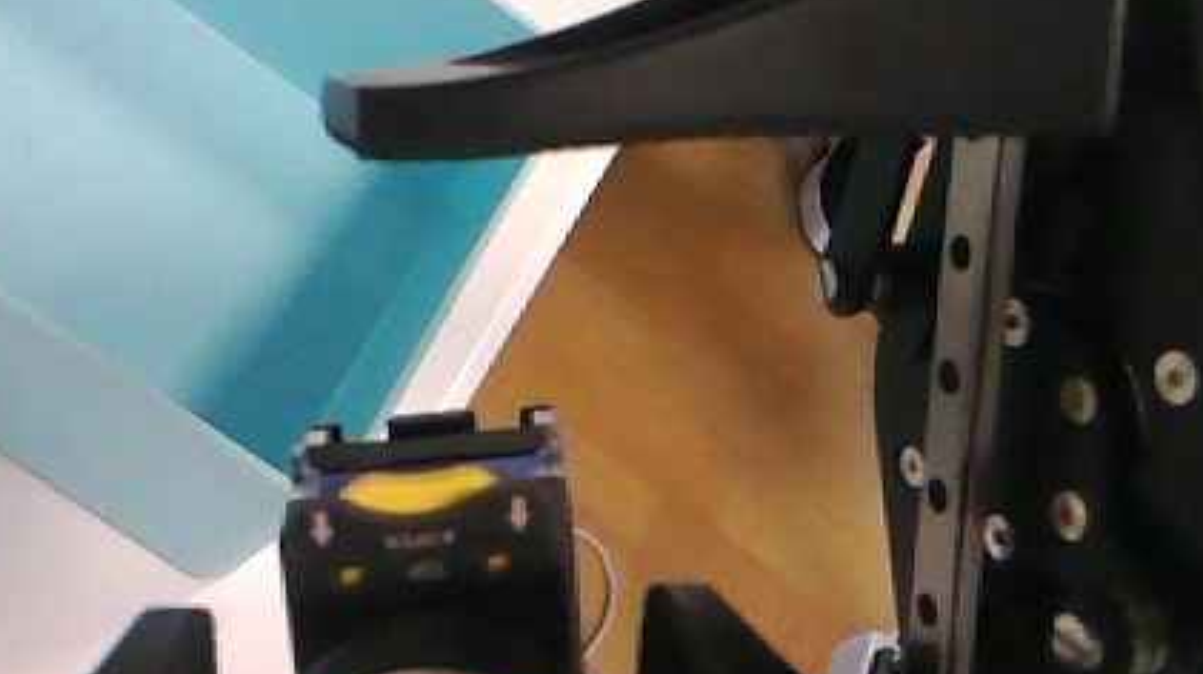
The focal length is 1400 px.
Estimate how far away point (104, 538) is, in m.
0.490
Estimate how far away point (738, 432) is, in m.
1.658
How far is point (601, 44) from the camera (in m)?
0.145
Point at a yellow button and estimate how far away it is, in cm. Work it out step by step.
Location: (418, 489)
Opposite edges: (347, 499), (495, 483)
Span in pixels = sqrt((495 - 347)^2 + (499 - 483)^2) = 149 px
Actual span ≈ 1.5 cm
Depth = focal length * actual span / span in pixels = 1400 * 1.5 / 149 = 14.1 cm
